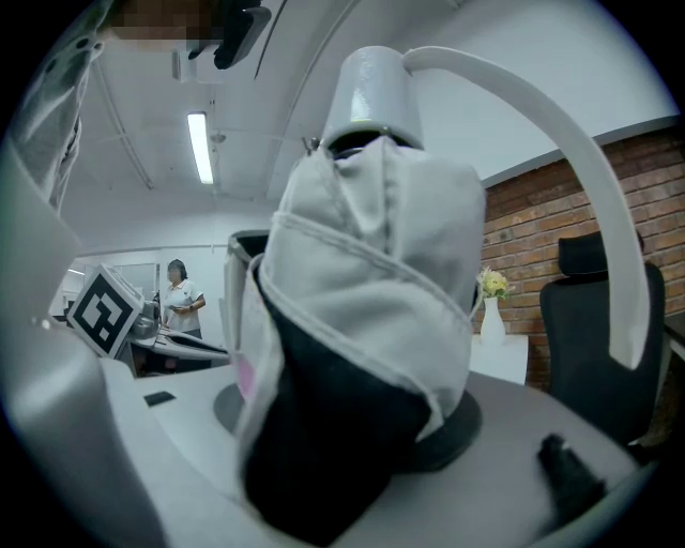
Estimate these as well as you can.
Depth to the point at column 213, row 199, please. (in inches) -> 94.8 inches
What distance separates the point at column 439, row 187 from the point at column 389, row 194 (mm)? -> 23 millimetres
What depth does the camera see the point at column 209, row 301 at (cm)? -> 228.8 centimetres
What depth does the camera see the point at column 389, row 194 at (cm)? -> 6.8 centimetres
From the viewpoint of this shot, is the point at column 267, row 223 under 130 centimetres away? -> no
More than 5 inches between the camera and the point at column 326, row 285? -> no
